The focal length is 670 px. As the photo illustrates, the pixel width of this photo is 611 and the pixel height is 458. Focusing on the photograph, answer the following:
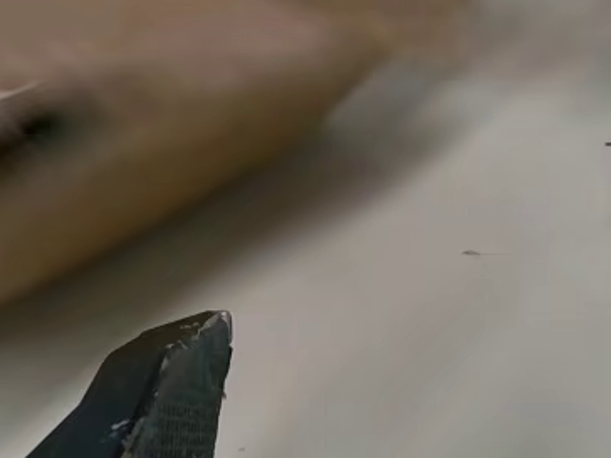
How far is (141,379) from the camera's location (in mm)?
74

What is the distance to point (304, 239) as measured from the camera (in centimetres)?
23.3

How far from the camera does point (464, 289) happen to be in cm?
21.0

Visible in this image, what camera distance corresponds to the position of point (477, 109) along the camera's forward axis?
0.284m

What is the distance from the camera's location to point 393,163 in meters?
0.260

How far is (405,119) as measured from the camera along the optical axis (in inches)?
10.98

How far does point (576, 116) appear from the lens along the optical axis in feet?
0.940

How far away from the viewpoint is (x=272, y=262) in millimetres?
225

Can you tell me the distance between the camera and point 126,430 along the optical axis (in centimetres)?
6.6
